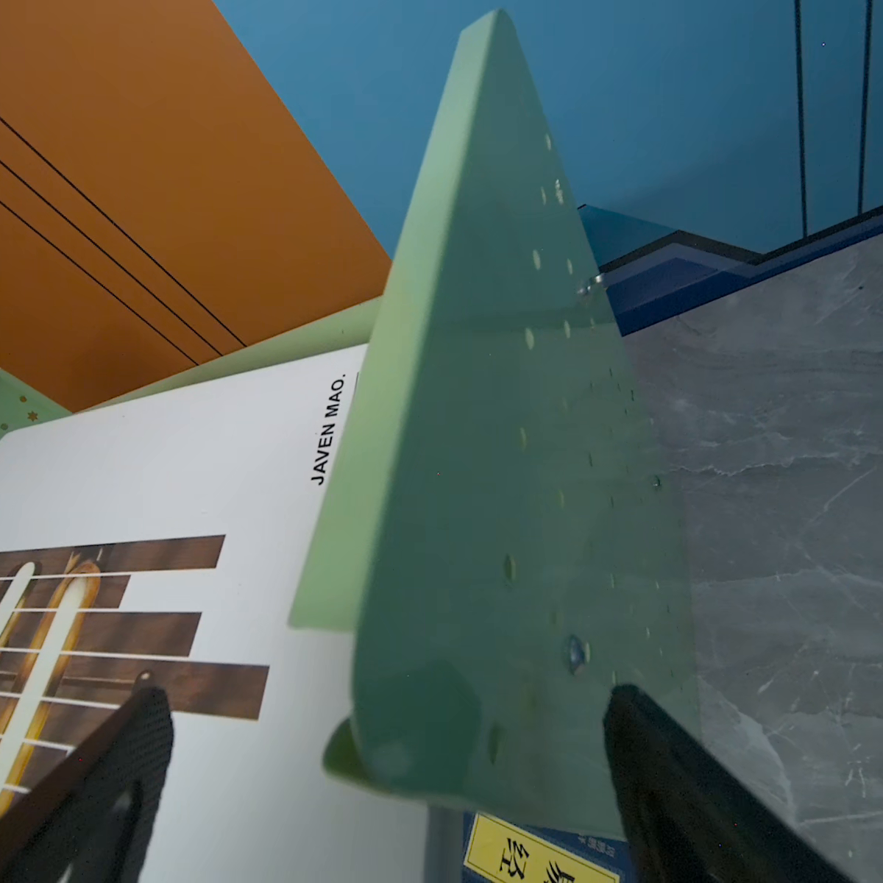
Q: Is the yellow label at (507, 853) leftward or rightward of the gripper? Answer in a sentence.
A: In this image, the yellow label at (507, 853) sits on the gripper's right.
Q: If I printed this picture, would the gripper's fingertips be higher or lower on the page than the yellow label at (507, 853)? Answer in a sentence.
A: The gripper's fingertips are higher in the picture.
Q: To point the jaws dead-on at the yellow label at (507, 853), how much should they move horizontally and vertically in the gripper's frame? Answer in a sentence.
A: Aligning the claw with the yellow label at (507, 853) in gripper coordinates takes 78 millimeters right and 273 millimeters down.
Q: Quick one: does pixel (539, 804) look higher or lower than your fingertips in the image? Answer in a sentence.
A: Pixel (539, 804) is lower in the image.
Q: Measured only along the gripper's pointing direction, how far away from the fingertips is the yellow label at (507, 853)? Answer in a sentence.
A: The approach-axis offset between the TCP and the yellow label at (507, 853) is 101 millimeters.
